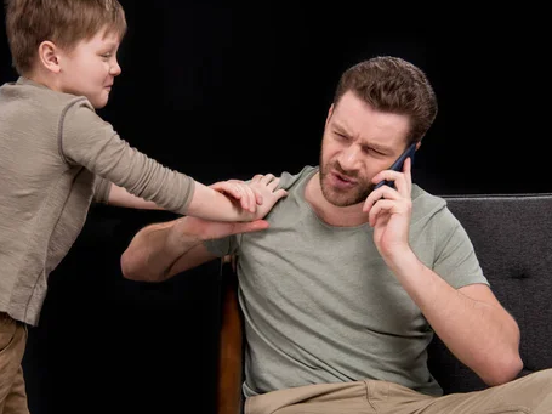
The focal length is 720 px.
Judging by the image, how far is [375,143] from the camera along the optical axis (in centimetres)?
182

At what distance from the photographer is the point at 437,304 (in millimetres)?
1659

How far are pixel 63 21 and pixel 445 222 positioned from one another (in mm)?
1077

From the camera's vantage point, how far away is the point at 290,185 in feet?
6.48

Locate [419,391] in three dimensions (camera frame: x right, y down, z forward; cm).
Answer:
(37, 48, 188)

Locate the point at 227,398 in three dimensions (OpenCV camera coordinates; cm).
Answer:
(-12, 46, 173)

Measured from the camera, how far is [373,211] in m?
1.72

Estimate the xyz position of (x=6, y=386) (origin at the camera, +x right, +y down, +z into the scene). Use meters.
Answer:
(-0.63, 0.42, 1.65)

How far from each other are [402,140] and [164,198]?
0.67 m

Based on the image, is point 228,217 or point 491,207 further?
point 491,207

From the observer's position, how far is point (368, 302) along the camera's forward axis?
183 centimetres

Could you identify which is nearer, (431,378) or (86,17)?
(86,17)

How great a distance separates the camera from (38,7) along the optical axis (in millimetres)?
1566

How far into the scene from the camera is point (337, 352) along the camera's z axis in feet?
5.95

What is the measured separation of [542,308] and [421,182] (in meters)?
0.62

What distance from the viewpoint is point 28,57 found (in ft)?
5.29

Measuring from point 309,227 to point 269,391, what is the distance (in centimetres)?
43

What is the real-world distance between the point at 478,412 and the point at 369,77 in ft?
2.81

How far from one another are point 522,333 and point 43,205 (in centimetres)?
140

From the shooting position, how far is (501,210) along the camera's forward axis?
2.15 meters

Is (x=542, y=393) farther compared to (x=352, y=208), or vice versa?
(x=352, y=208)
